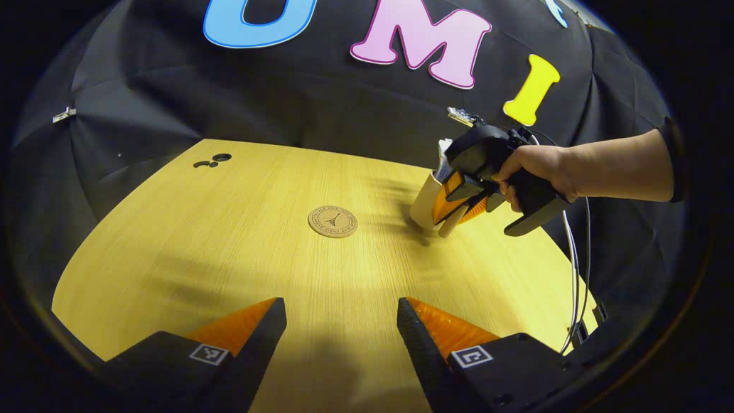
**Question:** Is the desktop @ (245, 260) nearer the camera than the cup @ (425, 201) is?
**Answer:** yep

**Question:** Kindly provide the distance between the desktop @ (245, 260) and the cup @ (425, 201). Answer in millimetres. Roughly is fine.
**Answer:** roughly 327 millimetres

**Question:** Could you estimate how far the surface at (276, 264) is from the camera, in millimetres? Roughly is fine.
**Answer:** roughly 300 millimetres

**Question:** From where this photo was taken, how far away is the surface at (362, 66), in millimetres? Roughly is fine.
**Answer:** roughly 468 millimetres

**Question:** Could you estimate how far the surface at (164, 164) is from the camera, in millimetres? Roughly is fine.
**Answer:** roughly 503 millimetres

**Question:** Between the surface at (362, 66) and the surface at (346, 279), what's the distance, in millimetres? Roughly is fine.
**Answer:** roughly 539 millimetres

